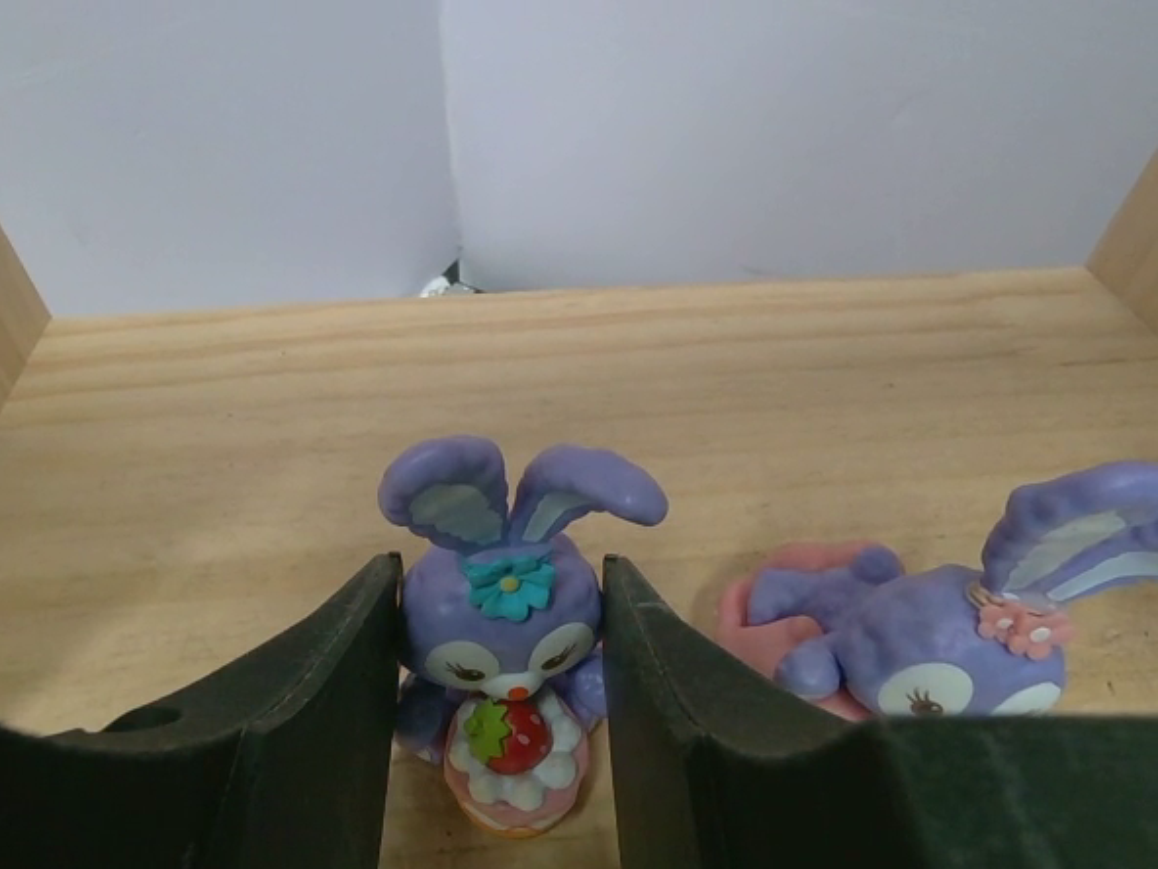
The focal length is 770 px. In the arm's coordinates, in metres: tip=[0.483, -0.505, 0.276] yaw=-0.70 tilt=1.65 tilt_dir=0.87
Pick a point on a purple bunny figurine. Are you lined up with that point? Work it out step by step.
Purple bunny figurine: pixel (503, 699)
Going straight down, the gripper lands at: (508, 665)
Error right in the picture ≈ 0.000 m
Error up in the picture ≈ -0.026 m
Picture right, in the arm's axes = (cos(yaw), sin(yaw)) = (cos(-0.70), sin(-0.70)) = (0.765, -0.644)
Picture up, in the arm's axes = (-sin(yaw), cos(yaw)) = (0.644, 0.765)
Move = error right × picture right + error up × picture up = 0.000 × (0.765, -0.644) + (-0.026) × (0.644, 0.765) = (-0.017, -0.020) m
Target = tip + move = (0.483, -0.505) + (-0.017, -0.020) = (0.466, -0.525) m
Distance to move = √((-0.017)² + (-0.020)²) = 0.026 m
Lined up (within 0.02 m)? 0.026 ≥ 0.02, so no
